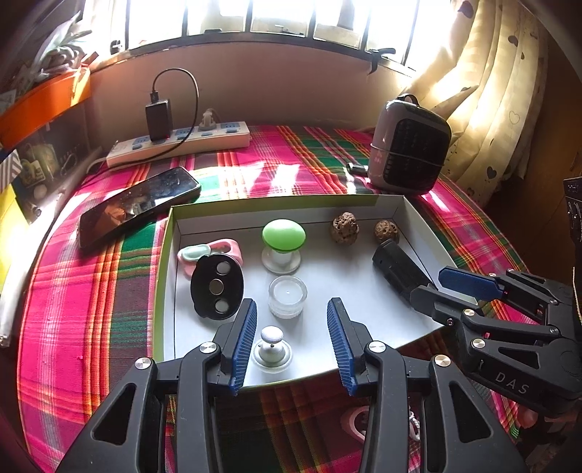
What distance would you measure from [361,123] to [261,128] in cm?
27.2

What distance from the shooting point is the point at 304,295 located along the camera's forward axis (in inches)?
5.96

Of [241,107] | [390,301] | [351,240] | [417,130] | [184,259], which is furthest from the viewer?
[241,107]

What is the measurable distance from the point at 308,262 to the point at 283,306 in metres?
0.057

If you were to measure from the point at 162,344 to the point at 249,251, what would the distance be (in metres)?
0.109

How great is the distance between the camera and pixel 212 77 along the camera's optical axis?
0.356 m

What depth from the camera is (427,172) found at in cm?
26.3

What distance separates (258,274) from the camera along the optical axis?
0.179 m

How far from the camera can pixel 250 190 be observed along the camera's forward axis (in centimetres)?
25.4

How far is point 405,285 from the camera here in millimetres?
167

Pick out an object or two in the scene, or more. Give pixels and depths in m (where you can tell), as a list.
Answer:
- green-capped knob (284, 237): 0.168 m
- clear cup (287, 295)
- black oval disc (216, 286): 0.139 m
- small white knob (272, 349): 0.121 m
- charger (181, 144): 0.297 m
- phone (138, 203): 0.207 m

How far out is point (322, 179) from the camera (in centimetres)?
29.4

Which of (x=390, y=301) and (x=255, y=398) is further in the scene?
(x=390, y=301)

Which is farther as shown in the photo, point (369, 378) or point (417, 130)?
point (417, 130)

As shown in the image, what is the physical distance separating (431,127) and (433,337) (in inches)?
9.84

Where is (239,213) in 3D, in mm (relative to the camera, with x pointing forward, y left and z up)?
(195, 46, 30)

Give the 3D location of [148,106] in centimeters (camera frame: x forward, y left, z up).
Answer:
(24.6, 22.2, 22.0)

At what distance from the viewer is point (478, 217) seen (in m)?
0.315
